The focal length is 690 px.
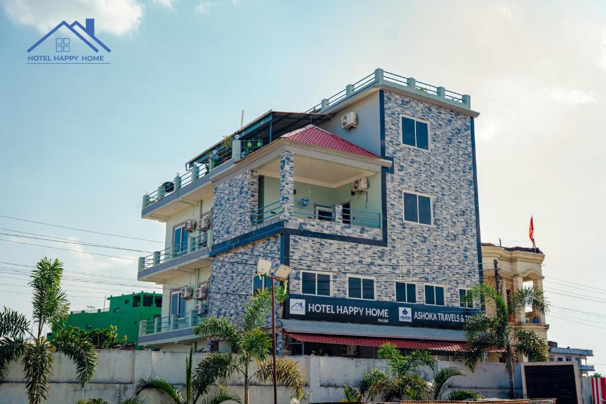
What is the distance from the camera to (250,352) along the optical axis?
72.2ft

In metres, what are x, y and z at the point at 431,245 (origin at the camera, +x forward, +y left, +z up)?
(33.44, -6.21, -2.09)

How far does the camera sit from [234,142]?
1375 inches

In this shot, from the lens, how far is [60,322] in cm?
1939

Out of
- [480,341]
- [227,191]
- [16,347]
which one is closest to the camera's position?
[16,347]

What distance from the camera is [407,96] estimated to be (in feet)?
113

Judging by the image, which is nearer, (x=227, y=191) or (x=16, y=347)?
(x=16, y=347)

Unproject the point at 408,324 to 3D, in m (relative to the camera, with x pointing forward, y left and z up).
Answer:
(31.23, -4.75, -5.54)

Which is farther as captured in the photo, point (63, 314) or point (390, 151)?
point (390, 151)

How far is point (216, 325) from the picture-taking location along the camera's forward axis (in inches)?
892

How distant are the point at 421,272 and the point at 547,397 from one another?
795 centimetres

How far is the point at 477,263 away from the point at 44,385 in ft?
74.7

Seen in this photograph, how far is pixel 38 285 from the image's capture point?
753 inches

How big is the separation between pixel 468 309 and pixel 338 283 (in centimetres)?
785

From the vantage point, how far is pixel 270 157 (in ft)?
102

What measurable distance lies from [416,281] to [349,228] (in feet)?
14.5

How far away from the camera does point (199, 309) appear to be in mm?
35875

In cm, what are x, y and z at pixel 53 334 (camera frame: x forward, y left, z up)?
(1992, 720, -383)

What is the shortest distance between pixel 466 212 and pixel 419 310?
6426 millimetres

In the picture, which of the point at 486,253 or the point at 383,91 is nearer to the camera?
the point at 383,91

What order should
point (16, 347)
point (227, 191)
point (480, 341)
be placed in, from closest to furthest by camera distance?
point (16, 347), point (480, 341), point (227, 191)

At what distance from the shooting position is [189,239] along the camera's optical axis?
3891 cm

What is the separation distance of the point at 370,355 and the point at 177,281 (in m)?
13.8
